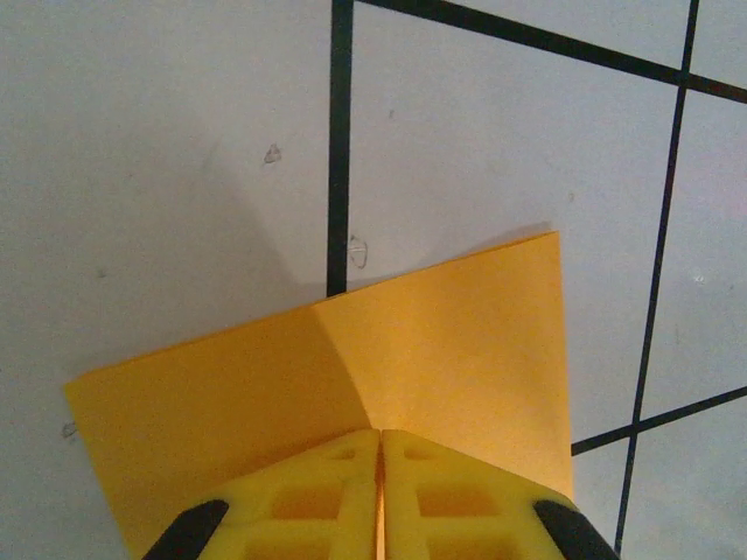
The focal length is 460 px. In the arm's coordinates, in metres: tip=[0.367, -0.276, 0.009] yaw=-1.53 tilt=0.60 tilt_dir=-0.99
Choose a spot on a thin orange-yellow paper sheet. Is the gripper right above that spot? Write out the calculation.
Thin orange-yellow paper sheet: pixel (445, 352)
Going straight down, the gripper lands at: (378, 450)
Offset right in the image ≈ 0.015 m
Offset up in the image ≈ 0.018 m
Image right, in the arm's axes = (cos(yaw), sin(yaw)) = (cos(-1.53), sin(-1.53)) = (0.041, -0.999)
Image up, in the arm's axes = (-sin(yaw), cos(yaw)) = (0.999, 0.041)
Move = offset right × image right + offset up × image up = 0.015 × (0.041, -0.999) + 0.018 × (0.999, 0.041) = (0.019, -0.014) m
New position = tip + move = (0.367, -0.276) + (0.019, -0.014) = (0.386, -0.290) m
Length of the move = √(0.019² + (-0.014)²) = 0.024 m
Lined up (within 0.02 m)? 0.024 ≥ 0.02, so no
